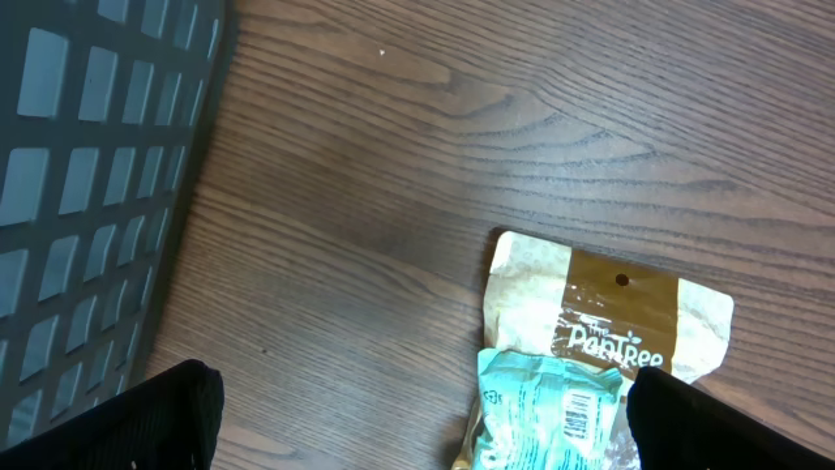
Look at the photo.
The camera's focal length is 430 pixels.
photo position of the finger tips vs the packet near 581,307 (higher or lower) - lower
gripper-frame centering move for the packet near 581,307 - 9.3 centimeters to the right and 7.1 centimeters down
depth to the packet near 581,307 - 24.3 centimeters
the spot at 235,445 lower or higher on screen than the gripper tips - lower
